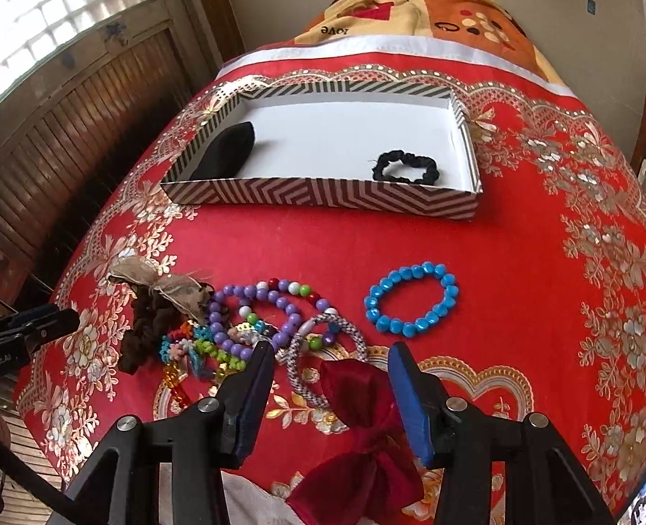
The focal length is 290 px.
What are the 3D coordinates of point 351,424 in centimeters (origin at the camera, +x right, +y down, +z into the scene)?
(1.7, 9.3, 14.7)

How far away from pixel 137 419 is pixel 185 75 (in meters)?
0.820

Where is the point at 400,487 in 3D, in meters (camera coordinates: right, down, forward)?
(0.044, 0.126, 0.121)

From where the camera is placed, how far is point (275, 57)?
0.433m

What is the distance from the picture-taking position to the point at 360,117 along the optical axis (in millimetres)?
346

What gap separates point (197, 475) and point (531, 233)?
28.9 centimetres

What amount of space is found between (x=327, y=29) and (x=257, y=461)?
0.638 m

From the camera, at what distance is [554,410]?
0.134 metres

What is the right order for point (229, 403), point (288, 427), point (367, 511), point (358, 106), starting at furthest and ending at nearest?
point (358, 106), point (288, 427), point (367, 511), point (229, 403)

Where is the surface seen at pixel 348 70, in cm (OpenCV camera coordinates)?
(4.0, -30.8, 38.5)

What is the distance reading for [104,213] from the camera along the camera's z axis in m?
0.348

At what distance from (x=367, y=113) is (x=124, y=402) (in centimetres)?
43.0

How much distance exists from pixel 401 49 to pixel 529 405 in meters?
0.505

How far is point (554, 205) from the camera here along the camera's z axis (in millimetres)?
228

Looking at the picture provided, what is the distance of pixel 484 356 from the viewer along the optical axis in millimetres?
169

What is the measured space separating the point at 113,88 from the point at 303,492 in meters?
0.719

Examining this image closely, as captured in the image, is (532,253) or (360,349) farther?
(532,253)

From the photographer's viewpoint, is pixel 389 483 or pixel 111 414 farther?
pixel 111 414

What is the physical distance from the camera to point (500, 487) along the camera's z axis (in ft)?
0.380

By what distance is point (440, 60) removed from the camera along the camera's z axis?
35.2 centimetres

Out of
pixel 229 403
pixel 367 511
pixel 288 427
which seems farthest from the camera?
pixel 288 427

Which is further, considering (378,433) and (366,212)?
(366,212)

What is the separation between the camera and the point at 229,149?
0.301 m
